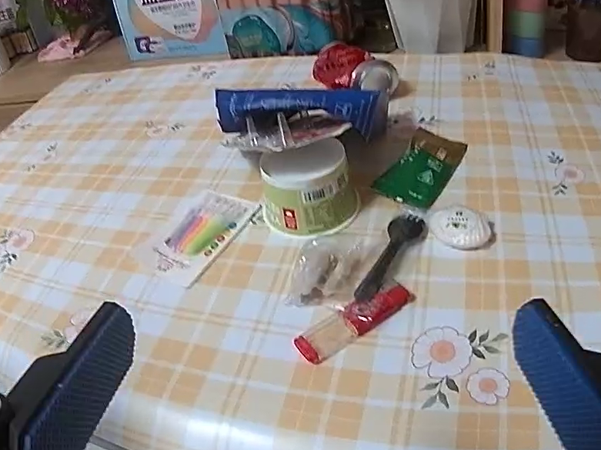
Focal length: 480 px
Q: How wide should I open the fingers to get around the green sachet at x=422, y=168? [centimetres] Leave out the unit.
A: 4.9
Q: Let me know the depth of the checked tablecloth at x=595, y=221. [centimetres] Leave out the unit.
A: 35.8
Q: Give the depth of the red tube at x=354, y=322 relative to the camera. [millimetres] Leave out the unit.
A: 304
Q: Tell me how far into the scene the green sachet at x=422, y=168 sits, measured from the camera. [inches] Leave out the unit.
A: 16.7
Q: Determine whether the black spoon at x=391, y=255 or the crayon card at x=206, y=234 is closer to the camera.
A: black spoon
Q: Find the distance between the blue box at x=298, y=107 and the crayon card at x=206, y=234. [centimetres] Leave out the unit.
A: 13.6
